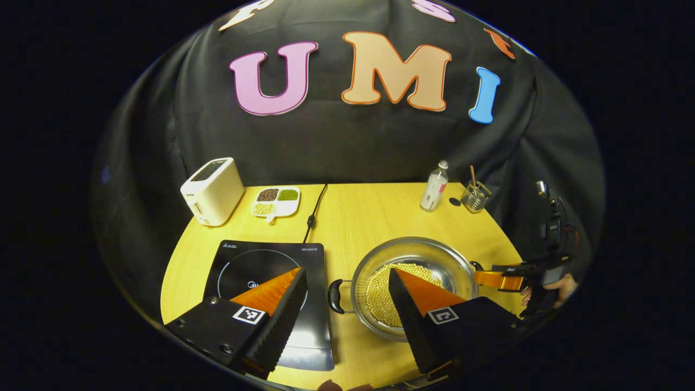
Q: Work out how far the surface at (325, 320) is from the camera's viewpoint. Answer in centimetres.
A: 23.0 centimetres.
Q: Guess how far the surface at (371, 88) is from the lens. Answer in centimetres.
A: 39.2 centimetres.
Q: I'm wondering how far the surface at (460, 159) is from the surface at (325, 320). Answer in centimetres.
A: 73.5 centimetres.
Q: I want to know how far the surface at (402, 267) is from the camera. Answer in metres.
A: 0.352 metres.
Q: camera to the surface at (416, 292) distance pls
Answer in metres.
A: 0.099 metres.
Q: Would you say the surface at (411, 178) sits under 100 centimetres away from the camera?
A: Yes.
